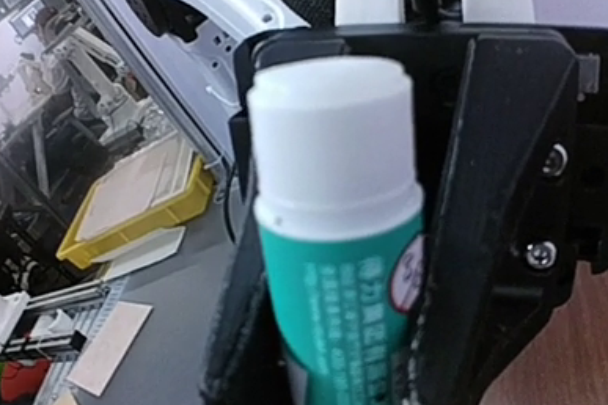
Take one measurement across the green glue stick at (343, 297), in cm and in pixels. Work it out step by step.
Physical size ≈ 1.7 cm
Endpoints: (273, 302), (419, 293)
Size in the image = √((419 - 273)² + (302 - 293)²) = 146 px
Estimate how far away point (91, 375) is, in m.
0.700
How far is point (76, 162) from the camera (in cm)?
322.8
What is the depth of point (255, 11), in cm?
29.0
